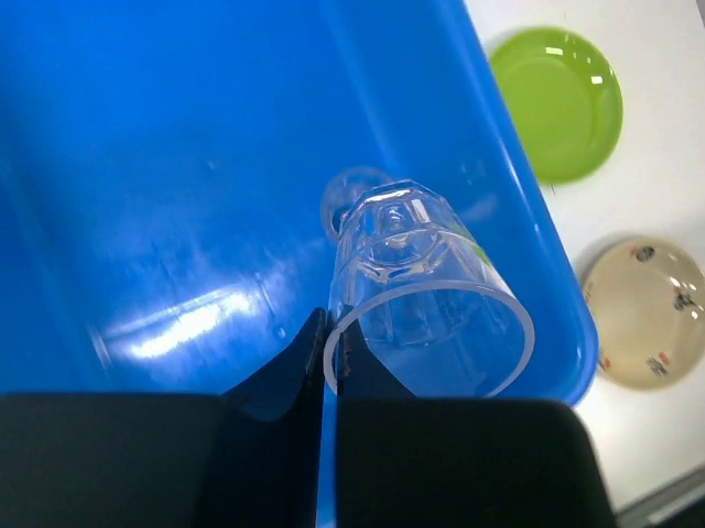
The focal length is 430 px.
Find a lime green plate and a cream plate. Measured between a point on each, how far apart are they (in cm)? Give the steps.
Lime green plate: at (559, 87), depth ≈ 41.8 cm
Cream plate: at (644, 286), depth ≈ 43.2 cm
Offset across the image ≈ 21.6 cm
Depth offset = 43.2 - 41.8 = 1.4 cm
Total distance = √(offset across the image² + depth offset²) = √(21.6² + 1.4²) = 21.6 cm
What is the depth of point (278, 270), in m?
0.38
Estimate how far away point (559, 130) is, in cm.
41.7
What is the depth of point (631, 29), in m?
0.43
